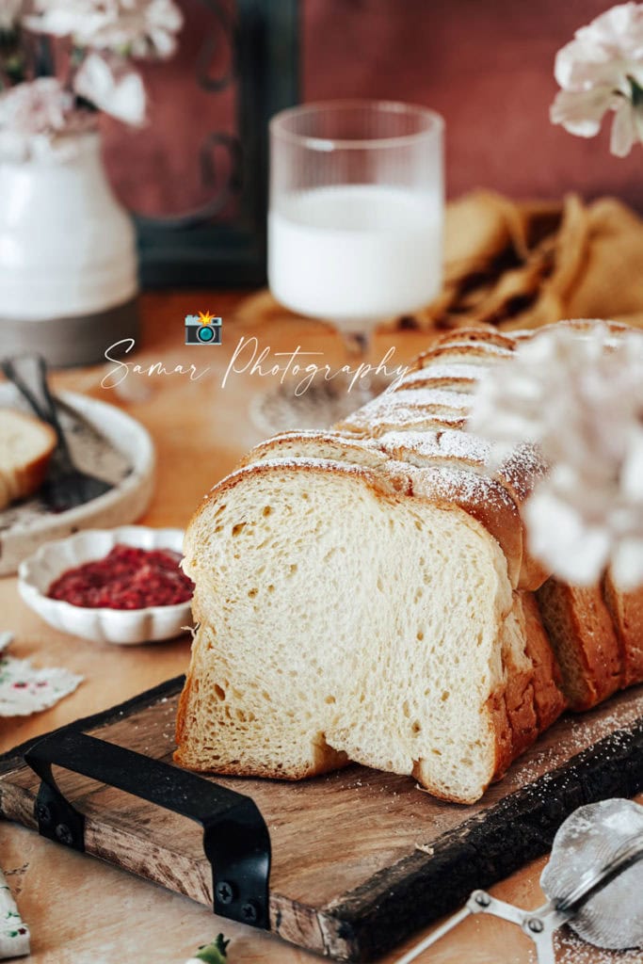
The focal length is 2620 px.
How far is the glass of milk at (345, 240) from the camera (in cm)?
138.9
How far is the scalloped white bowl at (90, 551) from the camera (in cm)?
115.9
